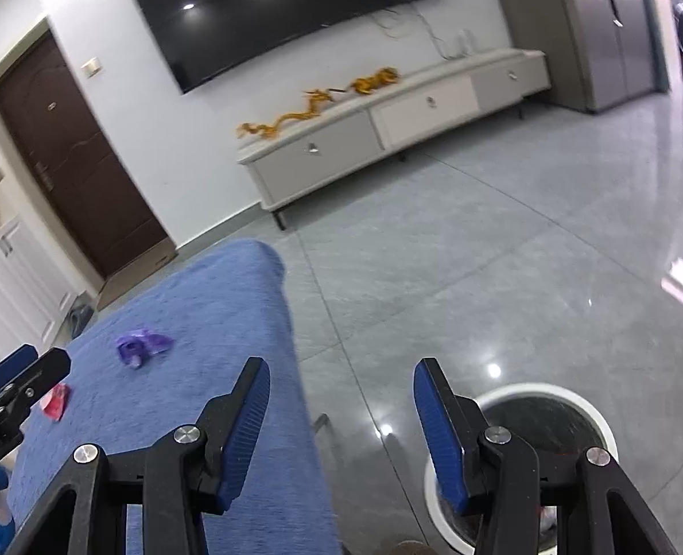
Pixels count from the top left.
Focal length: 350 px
more remote of the spot at pixel (170,249) and the bin at pixel (534,392): the spot at pixel (170,249)
lens-to-spot at pixel (232,92) distance: 5.1 ft
far object the spot at pixel (615,186) vs the spot at pixel (585,43): the spot at pixel (585,43)
range to the spot at pixel (464,227): 3.9 ft
front-most of the spot at pixel (135,241), the spot at pixel (333,260): the spot at pixel (333,260)
the spot at pixel (333,260) ↔ the bin at pixel (534,392) distance: 3.3 ft
the spot at pixel (232,92) / the spot at pixel (585,43) distance: 6.2 ft
